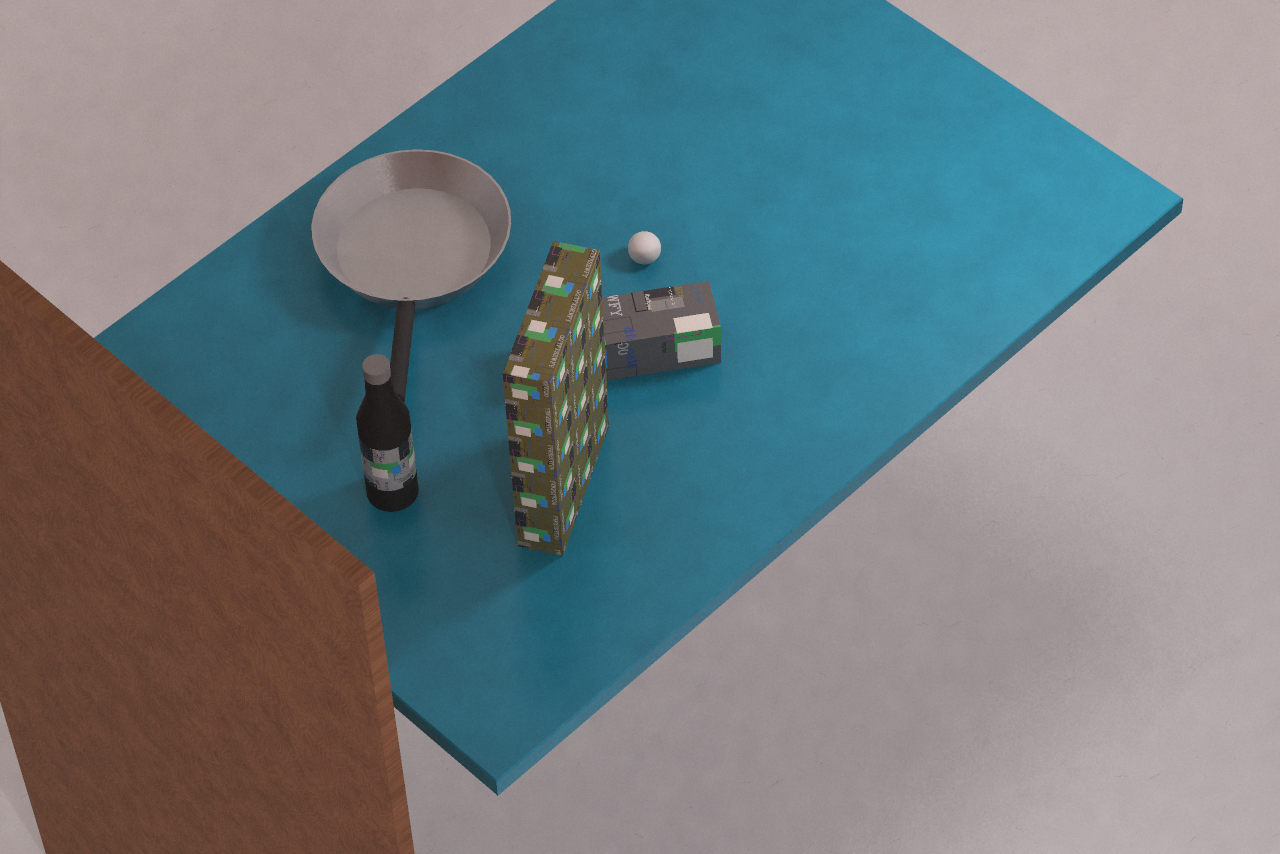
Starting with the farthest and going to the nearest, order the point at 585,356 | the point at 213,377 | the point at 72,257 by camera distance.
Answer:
1. the point at 72,257
2. the point at 213,377
3. the point at 585,356

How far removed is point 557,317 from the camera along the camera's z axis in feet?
12.611

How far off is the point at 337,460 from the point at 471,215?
0.396 metres

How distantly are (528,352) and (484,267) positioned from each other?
1.622ft

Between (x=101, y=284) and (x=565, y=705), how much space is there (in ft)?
6.062

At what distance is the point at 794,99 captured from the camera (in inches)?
175.55

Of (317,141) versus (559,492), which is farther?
(317,141)

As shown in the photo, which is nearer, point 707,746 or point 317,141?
point 707,746

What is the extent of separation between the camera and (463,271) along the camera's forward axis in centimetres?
429.5

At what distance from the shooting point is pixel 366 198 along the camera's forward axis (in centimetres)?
436.4

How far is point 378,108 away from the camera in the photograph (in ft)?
18.808

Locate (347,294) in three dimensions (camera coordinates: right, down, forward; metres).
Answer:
(-0.350, -0.159, 4.282)

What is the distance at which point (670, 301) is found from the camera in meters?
4.175

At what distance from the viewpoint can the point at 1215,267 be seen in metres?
5.487

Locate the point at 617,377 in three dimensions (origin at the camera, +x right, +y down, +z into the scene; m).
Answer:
(-0.026, -0.058, 4.190)

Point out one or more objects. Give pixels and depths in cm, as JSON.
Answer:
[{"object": "pan", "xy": [411, 235], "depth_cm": 433.2}, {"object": "bottle", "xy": [386, 440], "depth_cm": 397.7}]

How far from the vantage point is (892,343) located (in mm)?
4216

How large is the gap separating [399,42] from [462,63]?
0.115 metres
